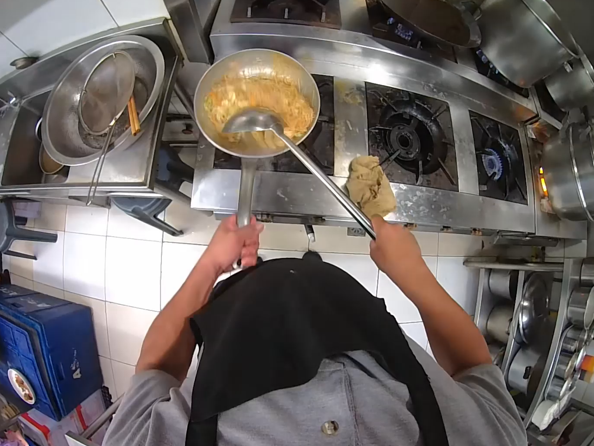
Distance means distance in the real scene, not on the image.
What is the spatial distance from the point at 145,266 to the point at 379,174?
4.306ft

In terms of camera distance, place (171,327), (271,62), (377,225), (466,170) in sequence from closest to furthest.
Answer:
(171,327)
(377,225)
(271,62)
(466,170)

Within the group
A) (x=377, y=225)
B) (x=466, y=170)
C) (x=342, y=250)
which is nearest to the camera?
(x=377, y=225)

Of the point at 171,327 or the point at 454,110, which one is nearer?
the point at 171,327

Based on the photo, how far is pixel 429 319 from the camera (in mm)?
379

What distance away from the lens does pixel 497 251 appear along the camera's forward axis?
1.478 m

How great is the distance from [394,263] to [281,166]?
0.371m

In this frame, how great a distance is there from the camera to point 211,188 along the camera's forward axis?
0.638 m

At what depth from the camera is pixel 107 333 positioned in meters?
1.273

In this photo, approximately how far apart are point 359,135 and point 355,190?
0.539ft

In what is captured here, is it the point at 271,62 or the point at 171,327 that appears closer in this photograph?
the point at 171,327

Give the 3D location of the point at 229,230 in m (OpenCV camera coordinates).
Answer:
(-0.118, 0.012, 0.458)

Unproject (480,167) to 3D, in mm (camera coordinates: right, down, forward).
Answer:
(611, -181, 716)

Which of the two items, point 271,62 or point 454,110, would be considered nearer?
point 271,62

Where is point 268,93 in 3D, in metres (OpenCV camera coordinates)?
(-0.060, -0.285, 0.537)

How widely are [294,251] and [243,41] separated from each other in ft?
3.420

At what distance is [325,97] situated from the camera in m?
0.680

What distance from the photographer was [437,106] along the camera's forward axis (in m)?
0.717

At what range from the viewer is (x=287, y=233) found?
1.404 m

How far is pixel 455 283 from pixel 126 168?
1767 mm

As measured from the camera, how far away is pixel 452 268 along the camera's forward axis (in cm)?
149.6

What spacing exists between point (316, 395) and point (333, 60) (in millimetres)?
807

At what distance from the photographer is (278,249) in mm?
1432
